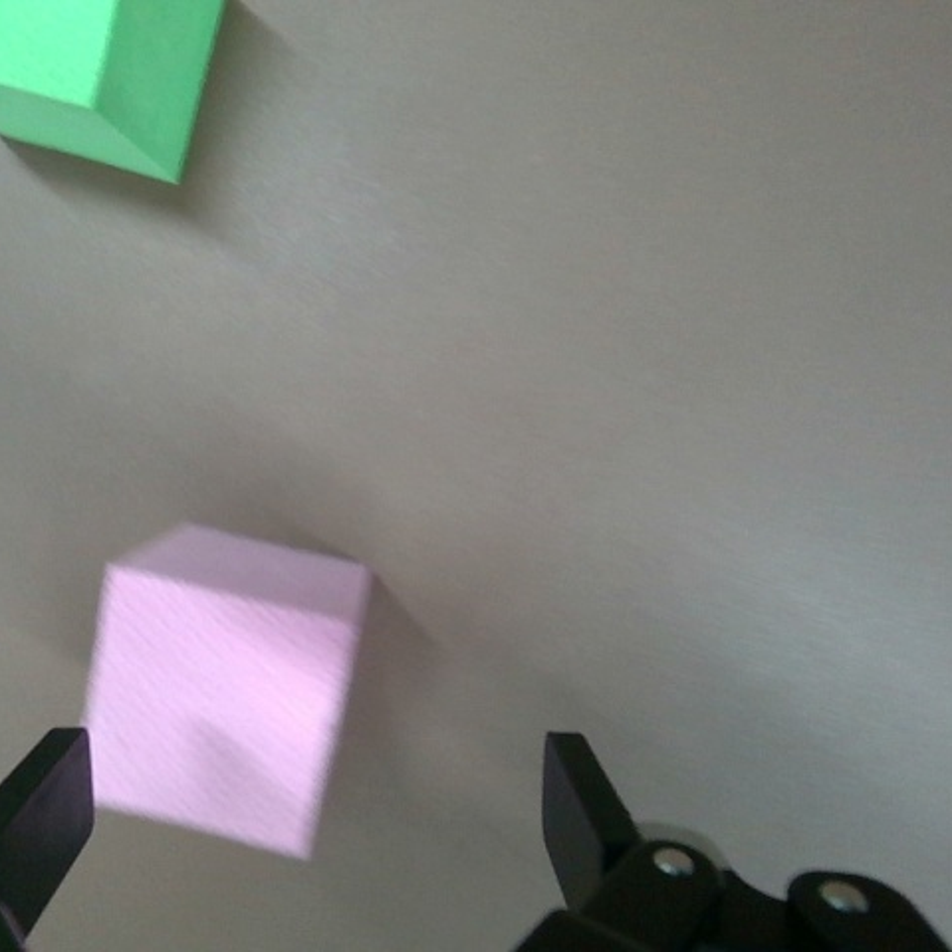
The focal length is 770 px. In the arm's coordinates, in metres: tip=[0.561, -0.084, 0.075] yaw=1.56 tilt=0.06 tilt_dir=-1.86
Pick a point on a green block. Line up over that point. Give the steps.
Green block: pixel (96, 80)
Where the gripper would land: (327, 736)
Gap right in the image ≈ -0.049 m
Gap up in the image ≈ 0.154 m
Image right, in the arm's axes = (cos(yaw), sin(yaw)) = (cos(1.56), sin(1.56)) = (0.011, 1.000)
Image up, in the arm's axes = (-sin(yaw), cos(yaw)) = (-1.000, 0.011)
Move = gap right · image right + gap up · image up = -0.049 · (0.011, 1.000) + 0.154 · (-1.000, 0.011) = (-0.155, -0.047) m
New position = tip + move = (0.561, -0.084) + (-0.155, -0.047) = (0.406, -0.131) m
Distance to move = √((-0.155)² + (-0.047)²) = 0.162 m
Lined up already (within 0.02 m)? 0.162 ≥ 0.02, so no
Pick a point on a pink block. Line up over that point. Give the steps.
Pink block: pixel (229, 633)
Where the gripper would land: (327, 736)
Gap right in the image ≈ -0.022 m
Gap up in the image ≈ 0.026 m
Image right, in the arm's axes = (cos(yaw), sin(yaw)) = (cos(1.56), sin(1.56)) = (0.011, 1.000)
Image up, in the arm's axes = (-sin(yaw), cos(yaw)) = (-1.000, 0.011)
Move = gap right · image right + gap up · image up = -0.022 · (0.011, 1.000) + 0.026 · (-1.000, 0.011) = (-0.026, -0.022) m
New position = tip + move = (0.561, -0.084) + (-0.026, -0.022) = (0.535, -0.106) m
Distance to move = √((-0.026)² + (-0.022)²) = 0.034 m
Lined up already (within 0.02 m)? 0.034 ≥ 0.02, so no
